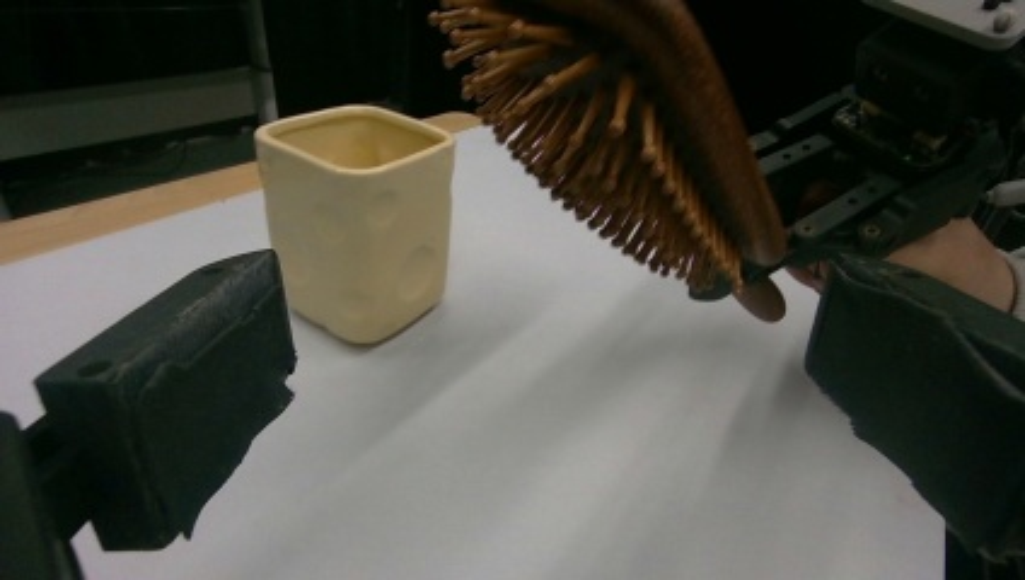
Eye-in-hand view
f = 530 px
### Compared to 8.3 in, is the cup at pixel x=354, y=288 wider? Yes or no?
No

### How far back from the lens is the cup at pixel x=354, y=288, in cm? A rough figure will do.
27 cm from the camera.

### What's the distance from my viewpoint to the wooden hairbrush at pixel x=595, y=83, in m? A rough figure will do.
About 0.13 m.

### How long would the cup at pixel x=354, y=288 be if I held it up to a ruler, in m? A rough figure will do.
Maybe 0.14 m.

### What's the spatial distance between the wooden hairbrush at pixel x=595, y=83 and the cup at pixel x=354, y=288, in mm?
Estimated: 177 mm.

